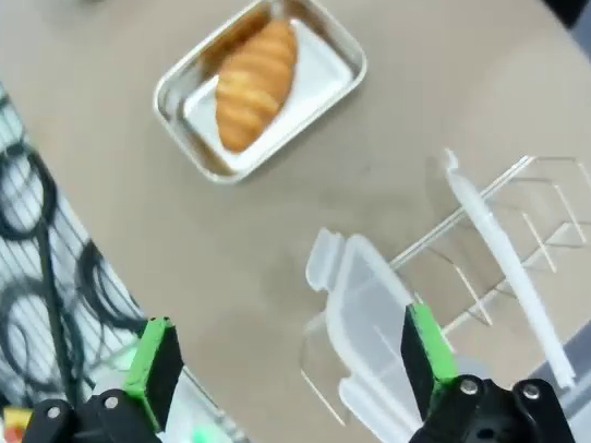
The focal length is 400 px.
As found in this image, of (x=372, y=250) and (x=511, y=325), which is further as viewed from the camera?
(x=511, y=325)

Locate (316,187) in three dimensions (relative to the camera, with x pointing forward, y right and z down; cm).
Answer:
(39.5, 2.1, -3.4)

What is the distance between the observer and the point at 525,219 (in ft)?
1.224

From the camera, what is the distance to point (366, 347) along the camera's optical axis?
0.836ft

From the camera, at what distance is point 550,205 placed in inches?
14.53

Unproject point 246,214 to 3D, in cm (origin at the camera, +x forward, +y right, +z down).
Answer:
(40.5, -5.0, -0.7)

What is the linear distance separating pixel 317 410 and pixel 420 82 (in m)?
0.369

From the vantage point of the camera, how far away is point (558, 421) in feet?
0.238

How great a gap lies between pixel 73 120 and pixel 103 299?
11.47 inches

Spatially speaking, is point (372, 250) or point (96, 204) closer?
point (372, 250)

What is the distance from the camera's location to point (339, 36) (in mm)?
349

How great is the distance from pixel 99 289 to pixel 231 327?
288 millimetres

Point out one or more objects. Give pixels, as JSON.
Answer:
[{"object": "wire rack", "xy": [523, 232]}, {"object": "clear lids", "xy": [364, 318]}]

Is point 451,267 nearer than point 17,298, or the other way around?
point 451,267

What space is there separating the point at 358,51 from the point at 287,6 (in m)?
0.089

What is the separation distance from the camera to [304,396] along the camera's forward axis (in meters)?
0.409

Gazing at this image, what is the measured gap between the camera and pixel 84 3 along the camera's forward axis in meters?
0.415

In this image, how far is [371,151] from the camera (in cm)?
38.8
